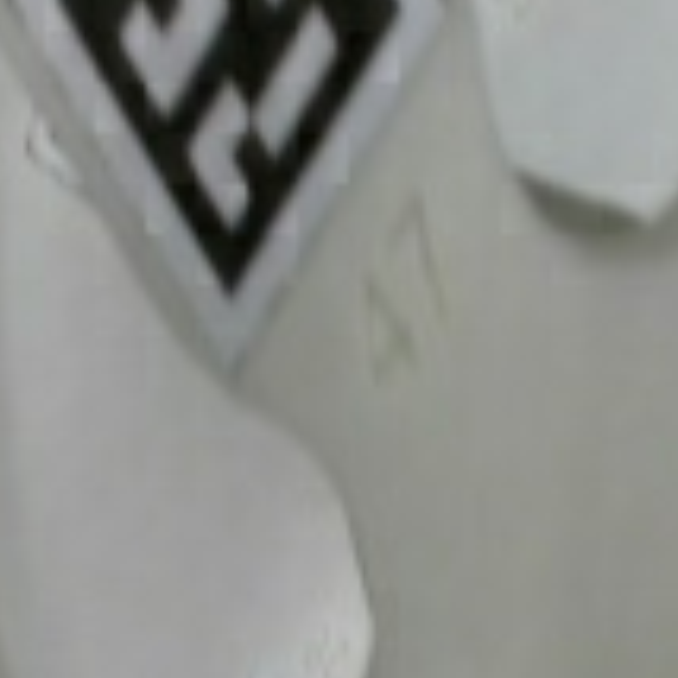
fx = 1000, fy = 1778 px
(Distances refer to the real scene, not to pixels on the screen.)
Say how far pixel (224, 60) is from pixel (123, 15). Tell me briefly.
Approximately 0.8cm.
Say how far pixel (497, 294) is from pixel (3, 370). Tell me briefly.
Approximately 13.4cm.
Say how far pixel (668, 478) is from pixel (579, 142). Tell me briefly.
Approximately 12.0cm.
Give me the range from the camera to pixel (579, 142). Tell me briefly.
About 20.3cm from the camera.
How much distance separates the camera from pixel (123, 15)? Tell me briefly.
Close to 8.3cm.
Quick one: depth of pixel (497, 294)? Tell me briefly.
I'd say 8.6cm.
Depth reading at pixel (224, 60)? Tell me briefly.
Around 8.3cm.
